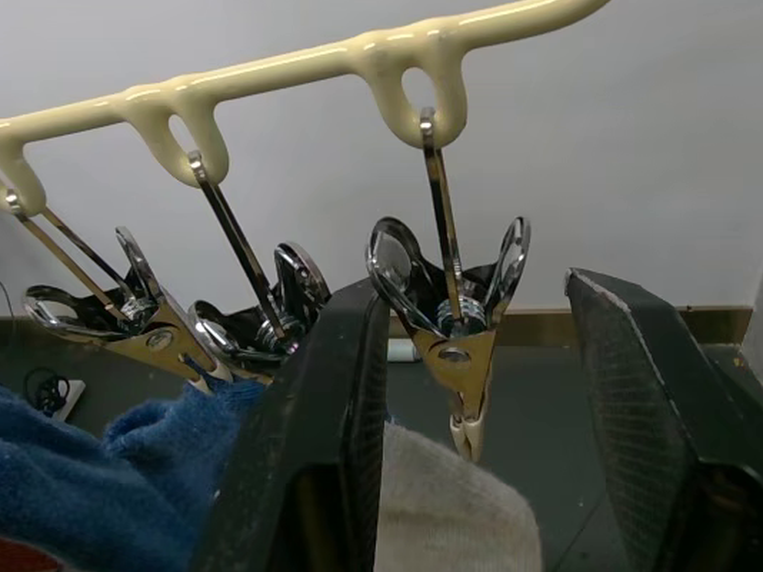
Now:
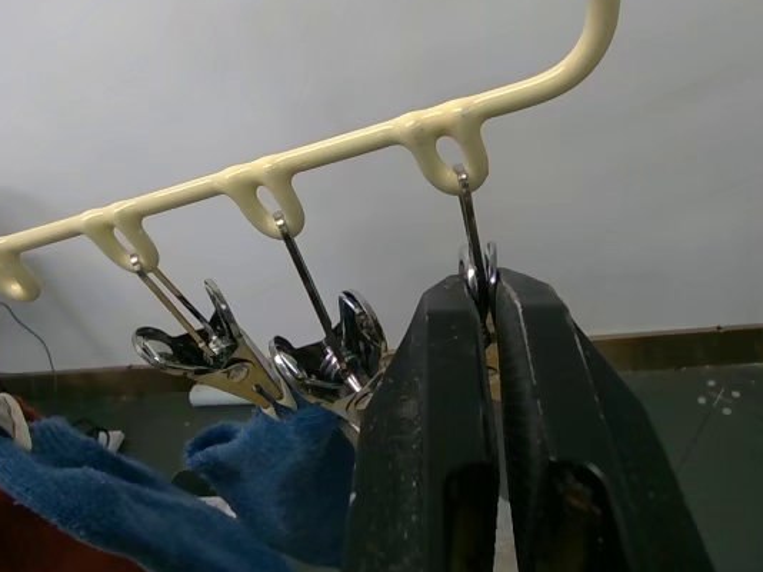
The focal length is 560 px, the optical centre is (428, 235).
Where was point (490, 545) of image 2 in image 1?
on the gripper
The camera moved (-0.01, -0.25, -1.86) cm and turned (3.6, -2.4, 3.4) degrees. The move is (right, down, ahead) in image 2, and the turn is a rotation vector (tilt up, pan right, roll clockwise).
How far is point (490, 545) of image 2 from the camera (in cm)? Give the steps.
Match in image 1: it moves with the camera, so can't triangulate
Depth by eye ~ 6.5 cm
